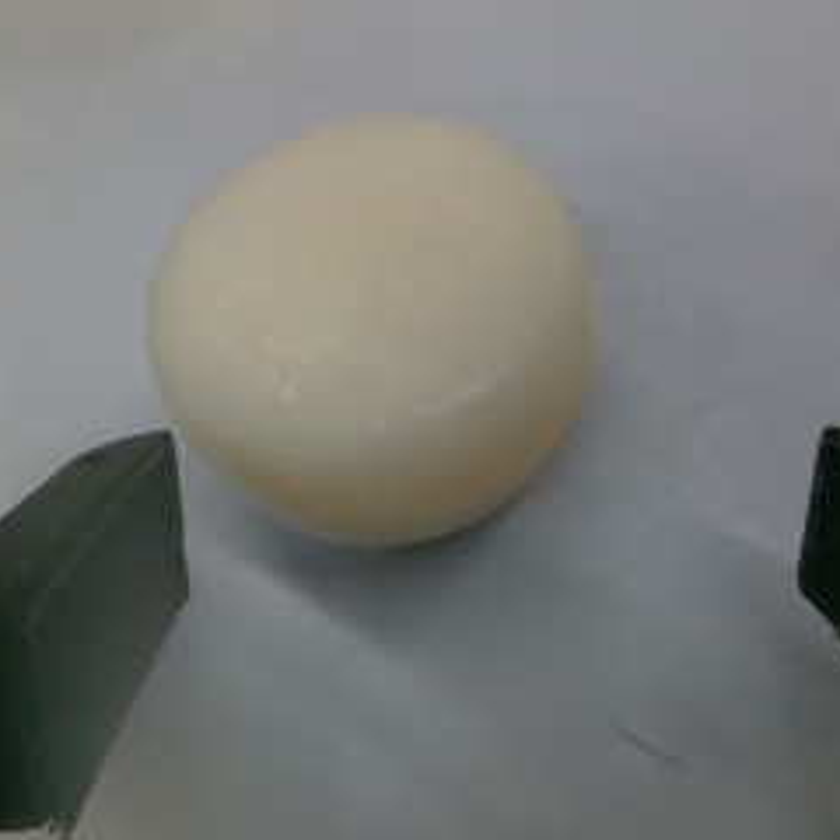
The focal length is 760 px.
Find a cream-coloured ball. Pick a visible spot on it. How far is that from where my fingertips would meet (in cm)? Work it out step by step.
Where the fingertips would meet: pixel (486, 463), depth ≈ 11.2 cm
Cream-coloured ball: pixel (372, 295), depth ≈ 10.5 cm
Ahead = object depth - fingertip depth = 10.5 - 11.2 = -0.7 cm
Right of the fingertips ≈ -1.6 cm
Down from the fingertips ≈ -2.4 cm
Distance = √(ahead² + right² + down²) = √((-0.7)² + (-1.6)² + (-2.4)²) = 3.0 cm
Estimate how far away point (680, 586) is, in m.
0.118
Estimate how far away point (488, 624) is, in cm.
12.0
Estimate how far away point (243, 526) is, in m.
0.133
